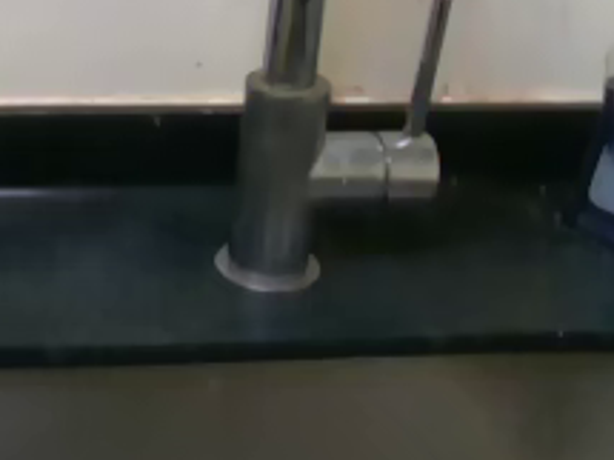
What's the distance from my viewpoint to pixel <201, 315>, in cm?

37.5

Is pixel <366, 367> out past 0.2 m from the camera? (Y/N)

Y

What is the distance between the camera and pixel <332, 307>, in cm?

39.2

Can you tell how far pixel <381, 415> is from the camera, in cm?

36.1

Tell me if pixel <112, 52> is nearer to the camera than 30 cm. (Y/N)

N

